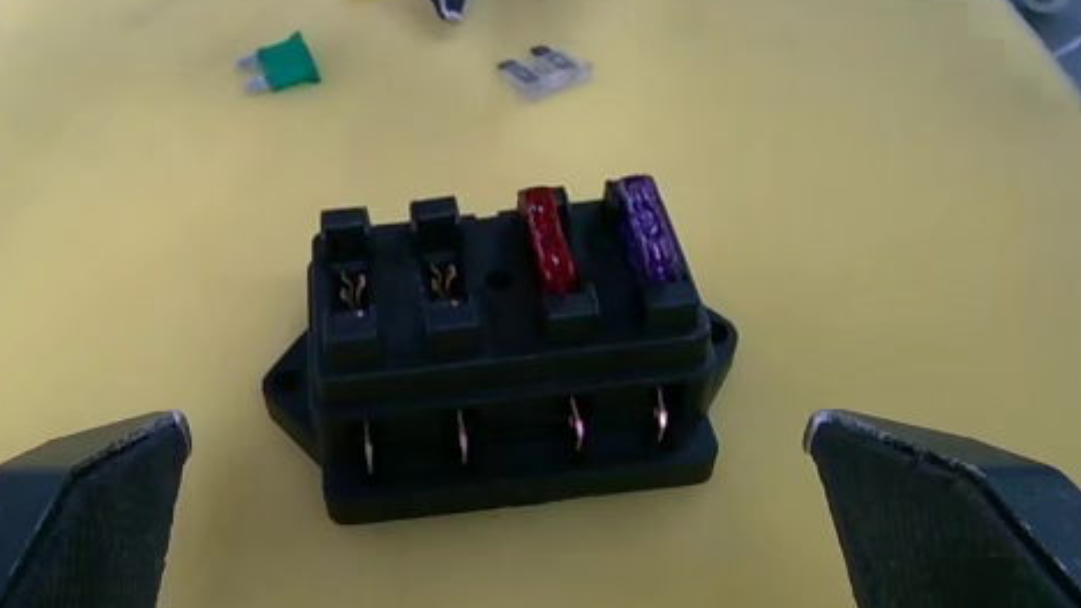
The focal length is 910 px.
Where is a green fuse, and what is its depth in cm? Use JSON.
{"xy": [282, 65], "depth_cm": 22.0}
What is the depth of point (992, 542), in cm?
7.1
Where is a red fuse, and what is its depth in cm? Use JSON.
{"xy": [539, 199], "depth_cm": 14.1}
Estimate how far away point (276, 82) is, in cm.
21.8
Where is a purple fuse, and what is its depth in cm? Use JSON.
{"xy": [647, 232], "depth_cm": 13.5}
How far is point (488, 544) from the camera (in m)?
0.144
